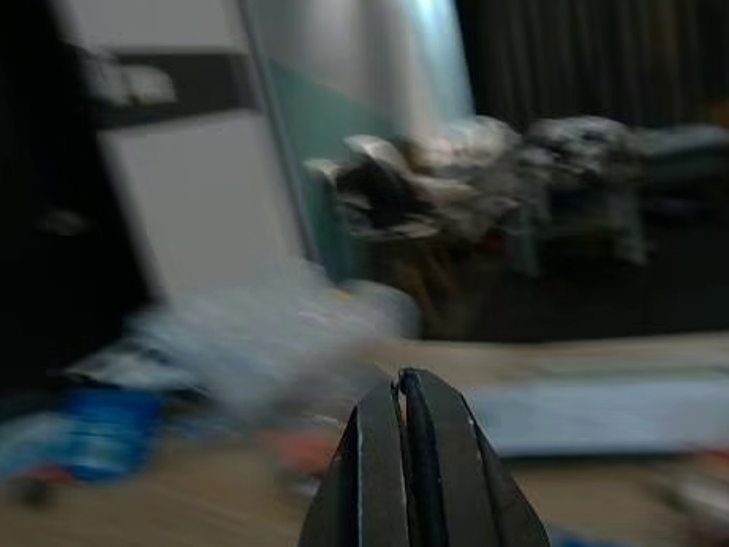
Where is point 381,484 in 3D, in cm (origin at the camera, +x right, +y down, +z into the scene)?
(0.2, 2.5, 7.6)

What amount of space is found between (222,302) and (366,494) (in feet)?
1.43

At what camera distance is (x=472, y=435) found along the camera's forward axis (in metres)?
0.08

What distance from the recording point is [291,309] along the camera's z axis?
0.52 m

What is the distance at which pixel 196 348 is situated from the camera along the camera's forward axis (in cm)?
46.4

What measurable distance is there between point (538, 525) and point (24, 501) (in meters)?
0.46

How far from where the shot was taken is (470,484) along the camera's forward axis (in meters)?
0.07

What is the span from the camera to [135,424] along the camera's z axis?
1.526 ft

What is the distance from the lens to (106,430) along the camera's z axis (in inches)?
17.87

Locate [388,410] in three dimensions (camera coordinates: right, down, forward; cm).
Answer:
(0.3, 2.0, 9.1)

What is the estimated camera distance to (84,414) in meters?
0.47

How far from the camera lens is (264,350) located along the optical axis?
47.1 centimetres

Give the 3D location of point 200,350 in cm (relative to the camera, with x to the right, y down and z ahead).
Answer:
(-11.9, 5.6, 46.4)

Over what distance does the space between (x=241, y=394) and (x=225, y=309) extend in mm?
70

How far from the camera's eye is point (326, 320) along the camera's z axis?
52.4 centimetres

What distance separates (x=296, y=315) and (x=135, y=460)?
0.528ft
